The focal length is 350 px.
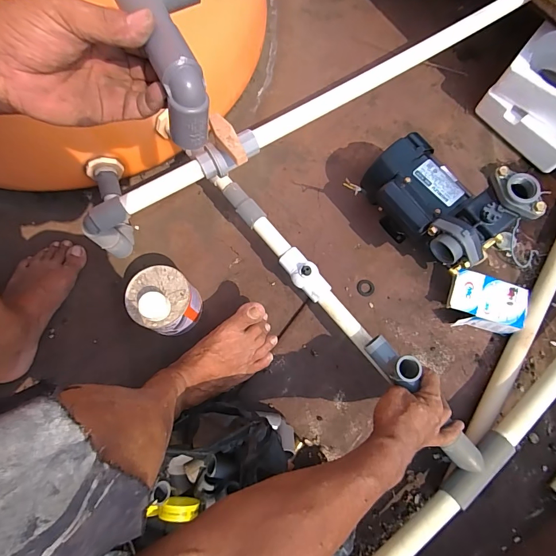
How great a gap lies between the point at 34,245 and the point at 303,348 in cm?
54.2

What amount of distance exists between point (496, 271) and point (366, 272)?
24.7 centimetres

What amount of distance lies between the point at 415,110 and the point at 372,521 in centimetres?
78.6

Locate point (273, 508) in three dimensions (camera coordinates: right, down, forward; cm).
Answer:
(-0.3, 20.5, 30.7)

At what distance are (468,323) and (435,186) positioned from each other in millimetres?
249

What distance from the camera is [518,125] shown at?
27.22 inches

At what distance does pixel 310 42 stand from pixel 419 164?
46.3 centimetres

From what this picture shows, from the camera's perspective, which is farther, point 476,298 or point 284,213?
point 284,213

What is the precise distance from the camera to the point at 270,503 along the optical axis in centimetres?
31.0

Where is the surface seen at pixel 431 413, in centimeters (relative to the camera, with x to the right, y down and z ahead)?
(19.3, 17.1, 43.2)

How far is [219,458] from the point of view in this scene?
0.52m

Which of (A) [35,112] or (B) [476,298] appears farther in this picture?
(B) [476,298]

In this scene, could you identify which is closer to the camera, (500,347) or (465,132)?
(500,347)

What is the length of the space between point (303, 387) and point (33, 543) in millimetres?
481

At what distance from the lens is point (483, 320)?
0.59 metres

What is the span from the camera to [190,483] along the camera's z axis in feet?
1.72

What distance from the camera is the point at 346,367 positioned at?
60.3 cm

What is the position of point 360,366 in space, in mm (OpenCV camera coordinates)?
(143, 154, 601)

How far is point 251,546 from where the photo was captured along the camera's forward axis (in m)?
0.28

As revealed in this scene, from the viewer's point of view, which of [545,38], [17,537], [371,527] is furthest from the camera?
[545,38]

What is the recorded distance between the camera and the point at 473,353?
61.3 centimetres

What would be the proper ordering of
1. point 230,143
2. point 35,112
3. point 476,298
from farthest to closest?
point 476,298
point 230,143
point 35,112

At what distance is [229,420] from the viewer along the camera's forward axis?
491 mm
